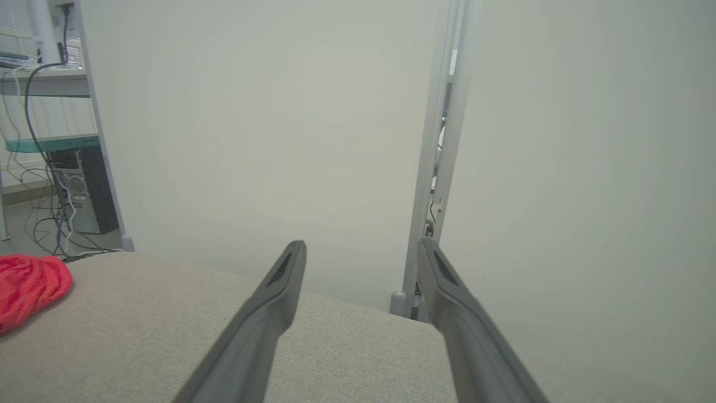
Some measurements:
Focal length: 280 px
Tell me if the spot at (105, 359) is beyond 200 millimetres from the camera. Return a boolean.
true
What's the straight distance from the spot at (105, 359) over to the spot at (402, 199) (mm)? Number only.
559
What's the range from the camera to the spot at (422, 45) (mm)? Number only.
548
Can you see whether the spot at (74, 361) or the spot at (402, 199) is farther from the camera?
spot at (402, 199)
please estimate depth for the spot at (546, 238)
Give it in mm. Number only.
565
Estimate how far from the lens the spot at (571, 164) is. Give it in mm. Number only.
521
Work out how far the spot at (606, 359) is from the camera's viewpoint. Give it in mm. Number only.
577
